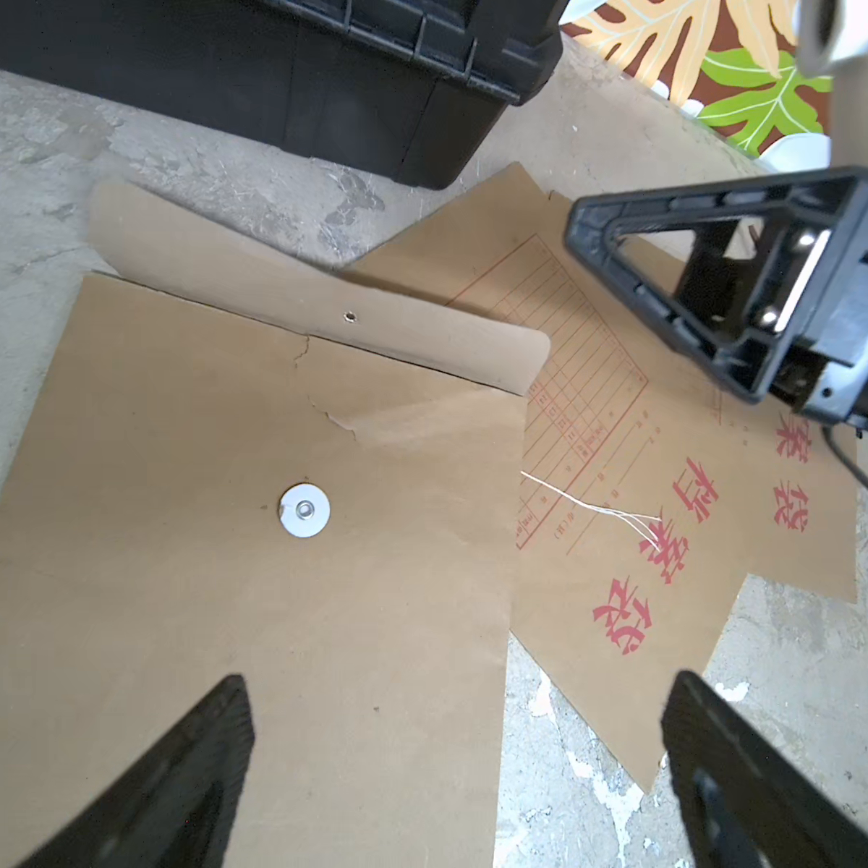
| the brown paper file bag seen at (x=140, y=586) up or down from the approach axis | down |
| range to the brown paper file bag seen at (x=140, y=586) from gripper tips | 18.2 cm |
